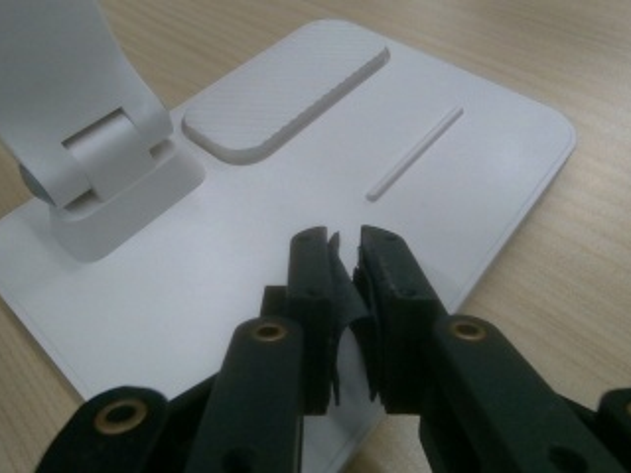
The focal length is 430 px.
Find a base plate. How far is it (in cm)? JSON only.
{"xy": [133, 316], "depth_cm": 11.2}
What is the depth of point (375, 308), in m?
0.078
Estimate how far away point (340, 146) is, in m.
0.146
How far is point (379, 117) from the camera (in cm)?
15.4
